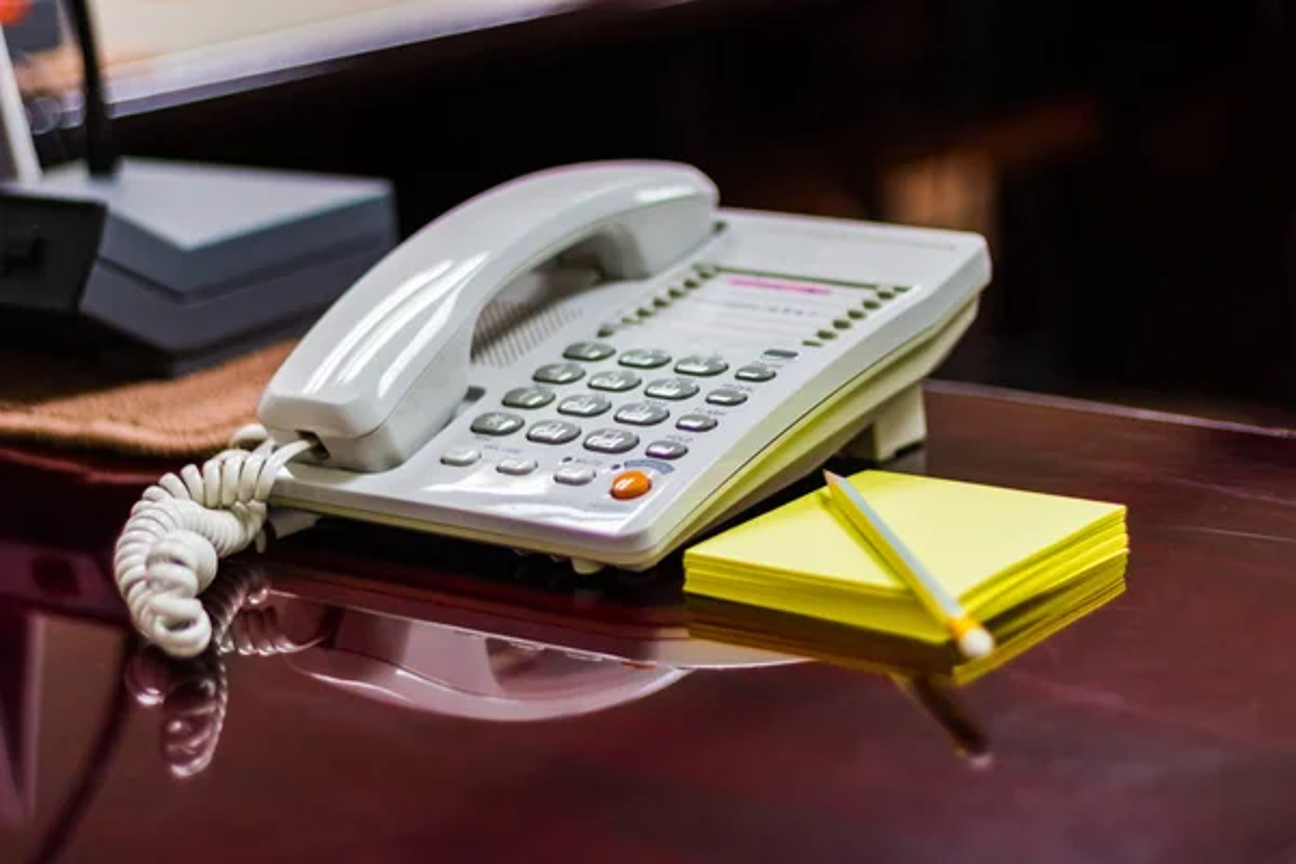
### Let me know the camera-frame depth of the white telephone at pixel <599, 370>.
799 mm

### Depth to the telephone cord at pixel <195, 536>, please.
746 mm

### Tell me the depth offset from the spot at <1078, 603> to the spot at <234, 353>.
270 mm

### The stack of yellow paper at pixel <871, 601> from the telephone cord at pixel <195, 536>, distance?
187 mm

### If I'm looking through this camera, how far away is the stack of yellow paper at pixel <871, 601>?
693 mm

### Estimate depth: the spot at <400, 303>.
787 mm

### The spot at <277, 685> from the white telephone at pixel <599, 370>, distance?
153 mm

